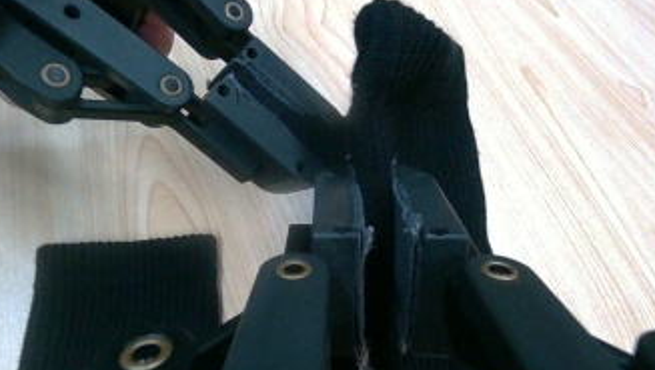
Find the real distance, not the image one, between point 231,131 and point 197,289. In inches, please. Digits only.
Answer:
4
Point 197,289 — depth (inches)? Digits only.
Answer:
7
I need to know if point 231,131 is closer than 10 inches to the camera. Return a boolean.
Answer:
true
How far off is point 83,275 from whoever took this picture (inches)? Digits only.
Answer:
7
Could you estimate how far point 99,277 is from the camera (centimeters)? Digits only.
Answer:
17
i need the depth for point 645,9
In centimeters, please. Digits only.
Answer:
31
